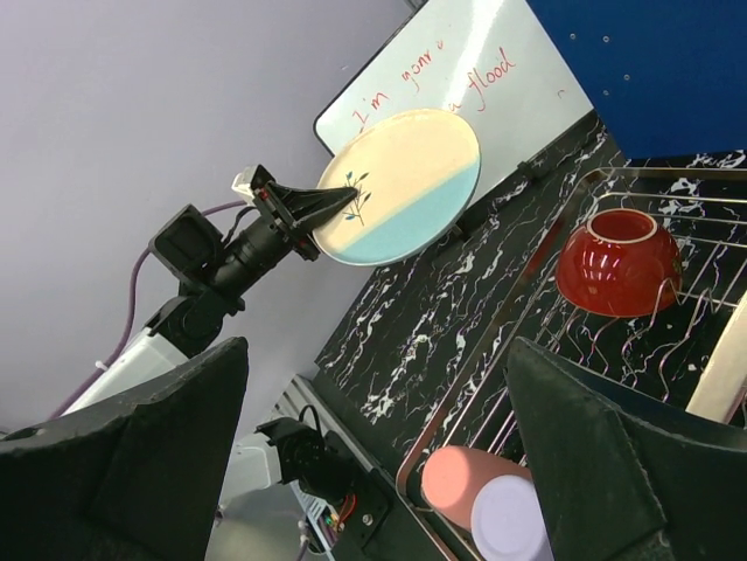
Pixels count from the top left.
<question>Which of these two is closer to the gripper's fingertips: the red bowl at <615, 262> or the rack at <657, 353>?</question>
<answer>the red bowl</answer>
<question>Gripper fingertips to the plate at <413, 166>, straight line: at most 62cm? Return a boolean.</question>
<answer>true</answer>
